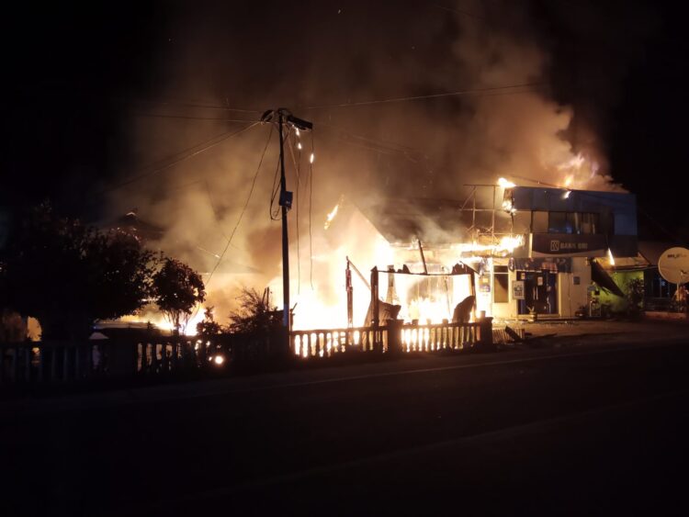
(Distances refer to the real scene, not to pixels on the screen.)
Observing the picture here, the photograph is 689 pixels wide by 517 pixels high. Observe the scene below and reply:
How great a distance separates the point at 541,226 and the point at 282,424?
20.1 metres

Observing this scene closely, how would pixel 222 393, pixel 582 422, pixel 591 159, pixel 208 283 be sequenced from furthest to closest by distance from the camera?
pixel 591 159
pixel 208 283
pixel 222 393
pixel 582 422

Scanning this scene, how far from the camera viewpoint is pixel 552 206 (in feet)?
80.4

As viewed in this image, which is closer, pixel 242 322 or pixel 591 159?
pixel 242 322

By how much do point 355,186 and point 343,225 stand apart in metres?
3.88

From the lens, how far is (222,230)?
25281mm

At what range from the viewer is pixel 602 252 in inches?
998

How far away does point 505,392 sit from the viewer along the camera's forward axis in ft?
28.3

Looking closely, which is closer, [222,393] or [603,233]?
[222,393]

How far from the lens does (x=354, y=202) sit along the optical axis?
2258 cm

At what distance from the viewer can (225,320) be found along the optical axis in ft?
72.3

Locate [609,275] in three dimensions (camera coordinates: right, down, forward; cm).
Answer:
(1213, 76, 2734)

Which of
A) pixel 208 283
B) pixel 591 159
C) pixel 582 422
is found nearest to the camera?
pixel 582 422

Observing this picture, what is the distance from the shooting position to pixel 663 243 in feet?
102

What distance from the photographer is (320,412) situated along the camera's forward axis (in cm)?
740

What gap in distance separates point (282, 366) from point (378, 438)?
225 inches

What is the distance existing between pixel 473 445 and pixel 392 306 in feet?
30.0

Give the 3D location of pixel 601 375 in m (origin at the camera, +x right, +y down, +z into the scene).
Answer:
(4.35, 1.98, 10.13)

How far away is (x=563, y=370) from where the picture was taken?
10.8 meters

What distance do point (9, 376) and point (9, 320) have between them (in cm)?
412

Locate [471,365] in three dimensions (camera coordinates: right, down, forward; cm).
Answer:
(252, 213, 1183)

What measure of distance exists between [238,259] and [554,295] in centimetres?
1340
